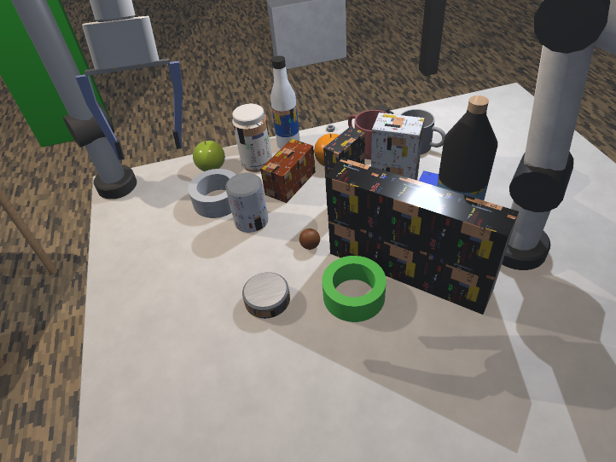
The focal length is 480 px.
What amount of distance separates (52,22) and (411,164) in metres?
0.739

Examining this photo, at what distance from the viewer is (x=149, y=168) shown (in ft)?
3.984

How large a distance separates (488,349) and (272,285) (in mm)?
385

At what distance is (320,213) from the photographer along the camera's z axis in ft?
3.463

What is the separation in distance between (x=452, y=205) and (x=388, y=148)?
10.66 inches

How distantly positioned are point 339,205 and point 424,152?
41.4 centimetres

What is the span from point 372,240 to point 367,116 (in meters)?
0.432

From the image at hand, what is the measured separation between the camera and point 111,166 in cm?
109.9

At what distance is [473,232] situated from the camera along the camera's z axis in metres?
0.733

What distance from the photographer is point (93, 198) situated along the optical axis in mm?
1149

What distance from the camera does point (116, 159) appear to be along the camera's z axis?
110.8cm

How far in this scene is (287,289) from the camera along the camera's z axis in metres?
0.876

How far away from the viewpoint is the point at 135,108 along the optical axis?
8.492 feet

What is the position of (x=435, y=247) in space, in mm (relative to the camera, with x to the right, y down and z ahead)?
(211, 27, 799)

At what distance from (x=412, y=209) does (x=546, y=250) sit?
1.016 feet

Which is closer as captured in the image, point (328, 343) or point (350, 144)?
point (328, 343)

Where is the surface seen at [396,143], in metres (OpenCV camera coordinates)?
(0.178, -0.176, 0.971)

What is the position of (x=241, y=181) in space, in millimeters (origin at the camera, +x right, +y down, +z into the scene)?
(-134, -101, 979)

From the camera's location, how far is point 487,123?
30.54 inches
